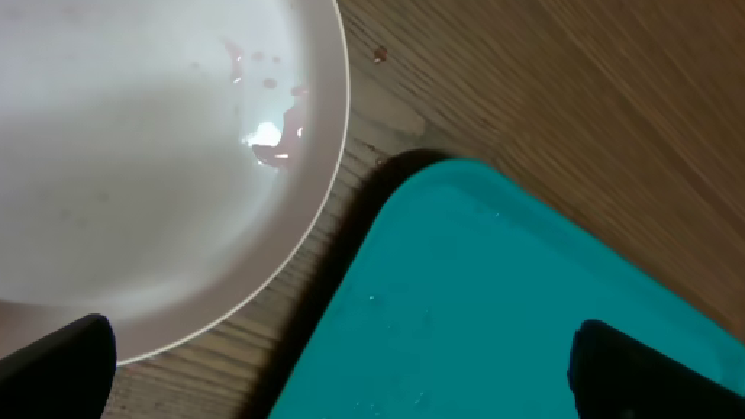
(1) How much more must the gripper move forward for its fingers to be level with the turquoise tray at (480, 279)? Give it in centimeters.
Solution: approximately 14.2 cm
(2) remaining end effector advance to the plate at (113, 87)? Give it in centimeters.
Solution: approximately 9.6 cm
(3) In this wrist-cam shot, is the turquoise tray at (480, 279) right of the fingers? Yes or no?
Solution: yes
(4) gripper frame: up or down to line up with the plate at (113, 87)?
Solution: up
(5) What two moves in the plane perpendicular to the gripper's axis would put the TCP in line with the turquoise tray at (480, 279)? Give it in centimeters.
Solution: right 7.8 cm, then down 9.8 cm
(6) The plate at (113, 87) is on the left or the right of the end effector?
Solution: left
